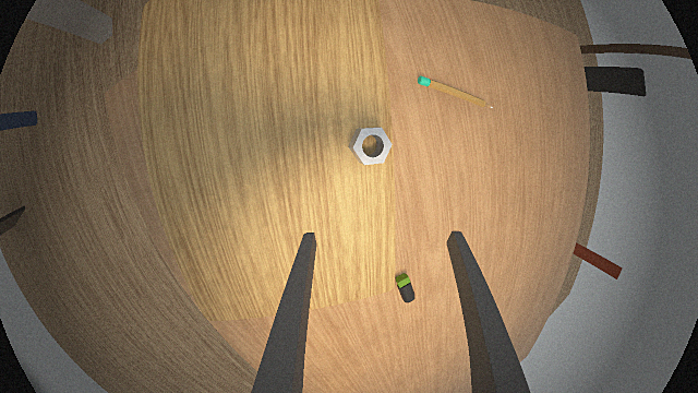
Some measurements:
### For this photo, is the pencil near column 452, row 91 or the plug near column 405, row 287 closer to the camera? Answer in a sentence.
Looking at the pencil near column 452, row 91 and the plug near column 405, row 287, what sits nearer the lens is the pencil.

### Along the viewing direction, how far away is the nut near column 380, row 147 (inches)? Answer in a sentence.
The camera is separated from the nut near column 380, row 147 by 8.2 inches.

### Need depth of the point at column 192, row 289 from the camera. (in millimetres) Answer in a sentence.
The camera is separated from the point at column 192, row 289 by 208 millimetres.

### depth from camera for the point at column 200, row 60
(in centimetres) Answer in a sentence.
The distance from the camera to the point at column 200, row 60 is 15.1 centimetres.

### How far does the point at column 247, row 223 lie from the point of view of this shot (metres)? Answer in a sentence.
The estimated depth of the point at column 247, row 223 from the camera is 0.205 metres.

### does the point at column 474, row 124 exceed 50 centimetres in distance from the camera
No.

